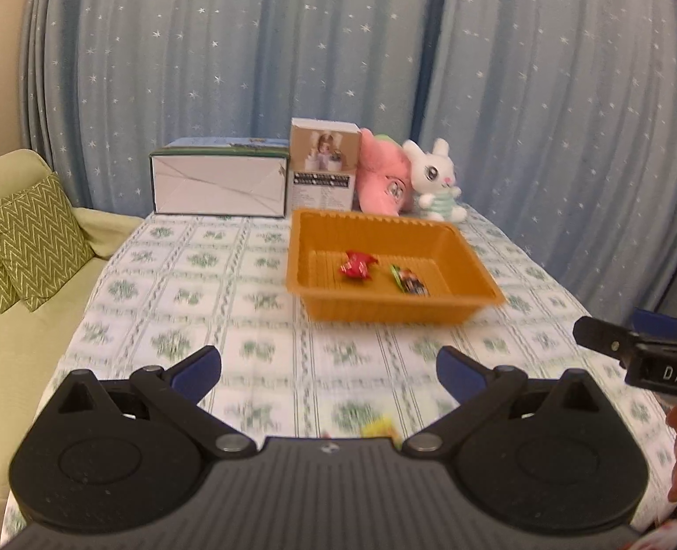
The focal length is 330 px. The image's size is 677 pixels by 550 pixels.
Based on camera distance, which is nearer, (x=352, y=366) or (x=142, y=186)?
(x=352, y=366)

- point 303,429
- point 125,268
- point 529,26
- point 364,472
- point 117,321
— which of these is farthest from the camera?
point 529,26

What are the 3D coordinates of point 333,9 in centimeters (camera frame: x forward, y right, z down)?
(65.5, -0.6, -70.0)

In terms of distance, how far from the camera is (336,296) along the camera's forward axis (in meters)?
0.340

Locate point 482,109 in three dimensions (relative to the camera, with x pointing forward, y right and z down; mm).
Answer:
(730, 386, -435)

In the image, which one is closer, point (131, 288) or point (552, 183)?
point (131, 288)

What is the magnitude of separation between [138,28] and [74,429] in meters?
1.195

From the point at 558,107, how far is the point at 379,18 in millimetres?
569

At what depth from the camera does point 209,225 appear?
1.853 feet

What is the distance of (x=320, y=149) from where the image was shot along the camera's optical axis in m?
0.582

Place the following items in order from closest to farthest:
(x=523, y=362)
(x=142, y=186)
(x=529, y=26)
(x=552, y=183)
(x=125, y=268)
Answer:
(x=523, y=362) < (x=125, y=268) < (x=529, y=26) < (x=552, y=183) < (x=142, y=186)

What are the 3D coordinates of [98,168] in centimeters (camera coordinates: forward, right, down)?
(95.1, -90.9, -40.1)

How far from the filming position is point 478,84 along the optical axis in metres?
0.681

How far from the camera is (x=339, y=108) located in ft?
2.667

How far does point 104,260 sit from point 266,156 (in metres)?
0.857

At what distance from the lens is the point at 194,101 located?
0.804 metres

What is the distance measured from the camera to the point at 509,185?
2.864 ft

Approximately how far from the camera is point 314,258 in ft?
1.663

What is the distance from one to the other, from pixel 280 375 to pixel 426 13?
33.67 inches

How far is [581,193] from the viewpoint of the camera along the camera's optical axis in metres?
0.830

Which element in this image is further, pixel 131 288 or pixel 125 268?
pixel 125 268

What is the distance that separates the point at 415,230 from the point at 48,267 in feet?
3.574

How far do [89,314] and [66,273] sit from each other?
782 mm
